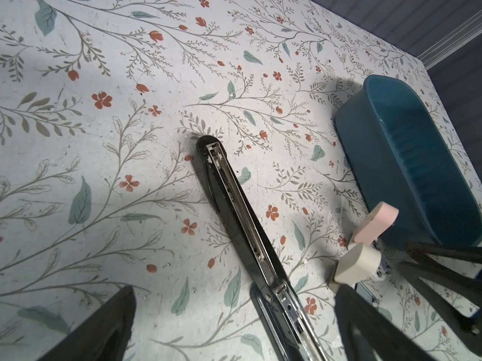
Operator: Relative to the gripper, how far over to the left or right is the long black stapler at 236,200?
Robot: 0.3cm to the right or so.
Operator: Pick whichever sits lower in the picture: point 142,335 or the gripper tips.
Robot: Point 142,335 is lower in the picture.
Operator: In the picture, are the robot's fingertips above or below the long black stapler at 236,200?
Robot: In the picture, the robot's fingertips are below the long black stapler at 236,200.
